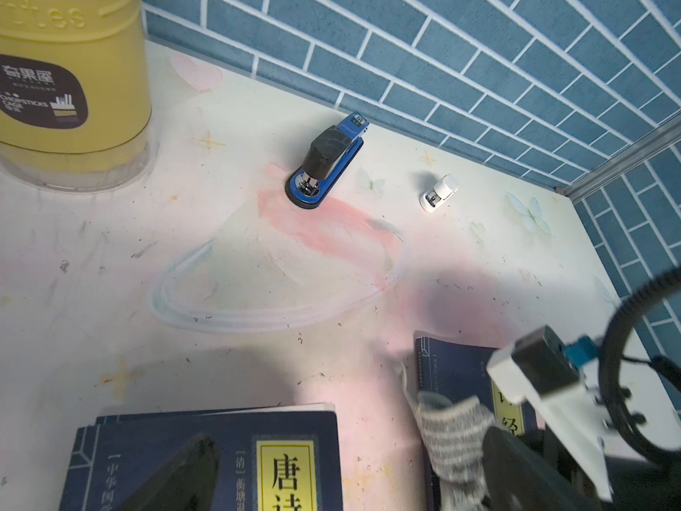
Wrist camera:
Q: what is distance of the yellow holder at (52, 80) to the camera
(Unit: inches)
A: From where the picture was taken, the yellow holder at (52, 80) is about 6.3 inches away.
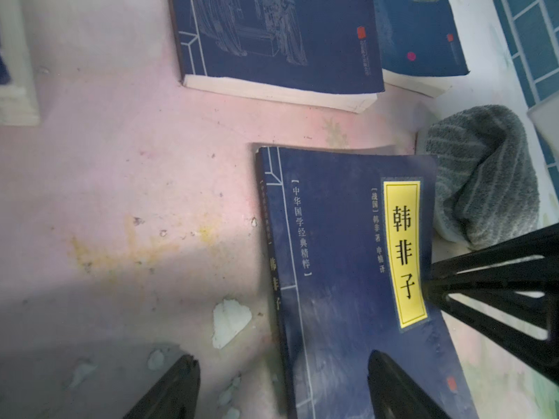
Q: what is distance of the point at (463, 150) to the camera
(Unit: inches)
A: From where the picture was taken, the point at (463, 150) is about 8.0 inches away.
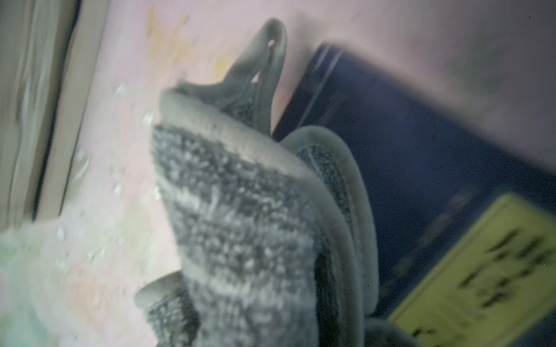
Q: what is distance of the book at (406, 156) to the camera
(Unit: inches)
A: From where the picture was taken, the book at (406, 156) is about 3.3 inches away.
